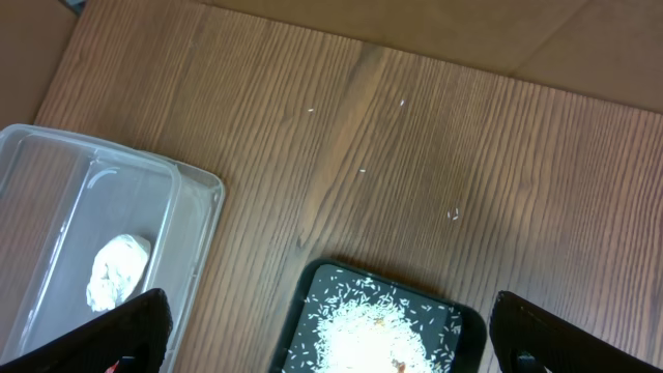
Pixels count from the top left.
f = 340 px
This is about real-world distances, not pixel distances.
The estimated distance from point (485, 162) to point (118, 241) is 16.3 inches.
The z-distance from the camera to point (394, 266) is 14.7 inches.
Looking through the camera, point (511, 210) is about 14.7 inches away.
Measured from the camera, point (345, 351) is 14.1 inches away.
In camera coordinates, point (604, 112) has a depth of 15.1 inches.
The distance from point (511, 210) to point (267, 225) is 10.8 inches.
